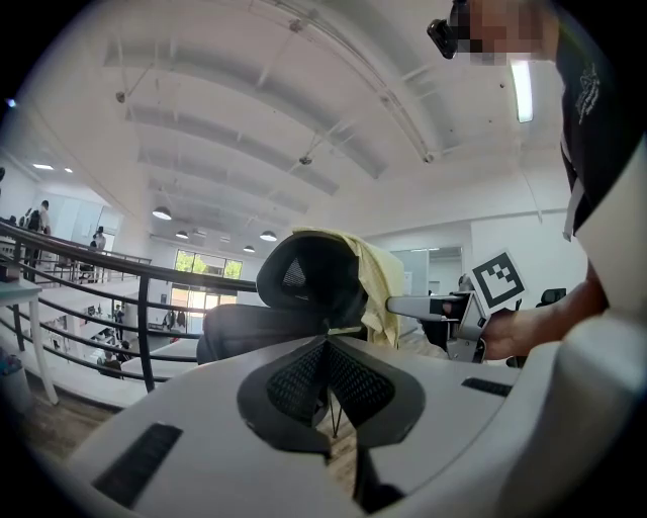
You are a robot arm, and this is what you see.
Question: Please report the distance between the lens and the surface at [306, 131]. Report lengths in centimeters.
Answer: Roughly 233 cm.

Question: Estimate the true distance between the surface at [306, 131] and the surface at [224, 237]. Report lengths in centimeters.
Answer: About 525 cm apart.

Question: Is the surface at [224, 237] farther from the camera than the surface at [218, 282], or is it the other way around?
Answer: The surface at [224, 237] sits farther back.

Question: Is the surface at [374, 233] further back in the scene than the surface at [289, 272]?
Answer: yes

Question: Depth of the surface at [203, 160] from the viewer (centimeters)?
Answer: That's 284 cm.

